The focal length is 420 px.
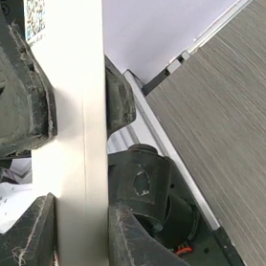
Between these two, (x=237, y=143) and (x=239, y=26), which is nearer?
(x=237, y=143)

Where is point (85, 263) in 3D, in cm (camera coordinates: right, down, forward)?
(-1.6, 4.4, 13.6)

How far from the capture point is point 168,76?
2.131 feet

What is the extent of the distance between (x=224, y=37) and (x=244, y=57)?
0.188 feet

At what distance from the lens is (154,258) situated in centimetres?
9.0

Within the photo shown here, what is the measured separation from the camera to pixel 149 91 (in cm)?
68.5

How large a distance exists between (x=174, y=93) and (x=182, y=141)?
0.09m

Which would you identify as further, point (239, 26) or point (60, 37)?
point (239, 26)

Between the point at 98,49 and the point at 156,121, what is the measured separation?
48.6 centimetres

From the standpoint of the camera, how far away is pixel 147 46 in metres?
0.69

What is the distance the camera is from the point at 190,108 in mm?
591

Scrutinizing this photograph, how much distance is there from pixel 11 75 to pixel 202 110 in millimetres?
454

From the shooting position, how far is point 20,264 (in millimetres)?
83

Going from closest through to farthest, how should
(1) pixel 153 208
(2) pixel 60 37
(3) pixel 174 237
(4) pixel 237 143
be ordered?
(2) pixel 60 37 → (1) pixel 153 208 → (3) pixel 174 237 → (4) pixel 237 143

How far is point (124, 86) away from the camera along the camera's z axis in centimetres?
14.1

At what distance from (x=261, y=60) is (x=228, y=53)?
0.185ft

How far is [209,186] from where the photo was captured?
0.51 meters

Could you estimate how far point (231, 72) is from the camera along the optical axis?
57.5 cm

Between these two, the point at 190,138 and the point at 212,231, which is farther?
the point at 190,138

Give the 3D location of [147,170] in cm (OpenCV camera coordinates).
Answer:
(1.3, 3.6, 40.1)

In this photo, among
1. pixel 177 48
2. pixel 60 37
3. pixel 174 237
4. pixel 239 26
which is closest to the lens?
pixel 60 37

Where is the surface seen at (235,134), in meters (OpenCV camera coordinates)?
(0.123, 0.003, 0.522)

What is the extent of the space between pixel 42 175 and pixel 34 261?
0.06 m
